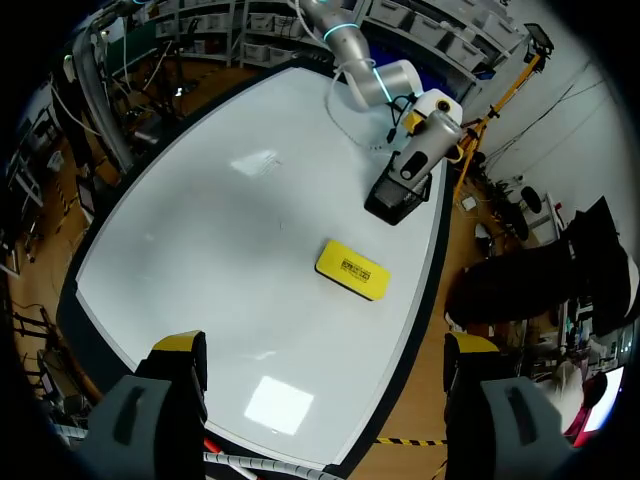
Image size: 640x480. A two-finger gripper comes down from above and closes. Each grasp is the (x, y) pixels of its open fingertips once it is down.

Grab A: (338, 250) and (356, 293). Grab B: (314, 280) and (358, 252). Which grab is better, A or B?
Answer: B

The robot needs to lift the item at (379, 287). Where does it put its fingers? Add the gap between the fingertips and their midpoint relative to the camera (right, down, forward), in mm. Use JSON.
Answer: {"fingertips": [[342, 300], [360, 250]], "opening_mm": 88, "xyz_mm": [41, 45, 318]}

